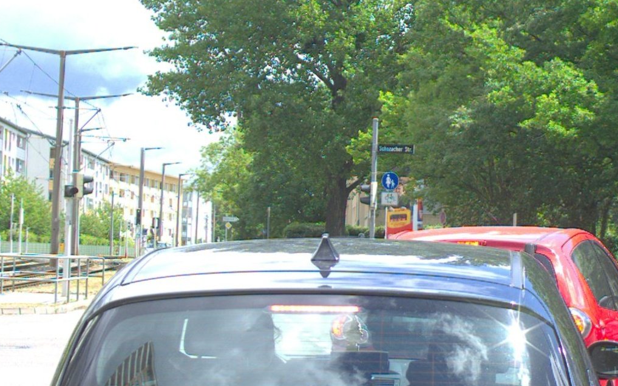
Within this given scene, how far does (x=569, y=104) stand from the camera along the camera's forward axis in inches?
1749

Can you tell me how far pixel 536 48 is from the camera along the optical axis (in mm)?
51478

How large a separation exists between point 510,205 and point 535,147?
3.49 meters

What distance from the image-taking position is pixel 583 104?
146 feet

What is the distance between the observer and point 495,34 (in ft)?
177

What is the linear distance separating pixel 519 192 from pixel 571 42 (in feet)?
16.9

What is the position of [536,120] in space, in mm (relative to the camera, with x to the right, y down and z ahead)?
(5480, -1729, 50121)

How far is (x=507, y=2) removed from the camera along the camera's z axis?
52.4 meters

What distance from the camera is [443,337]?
498cm

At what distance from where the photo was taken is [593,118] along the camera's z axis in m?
43.8

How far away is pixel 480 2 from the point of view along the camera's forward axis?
52.4 meters

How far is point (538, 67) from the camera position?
45.2 meters

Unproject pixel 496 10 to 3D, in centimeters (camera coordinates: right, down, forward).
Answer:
(478, -464, 5317)

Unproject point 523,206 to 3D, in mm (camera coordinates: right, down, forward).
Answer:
(5305, 314, 51413)

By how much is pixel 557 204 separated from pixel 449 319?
47.4 meters
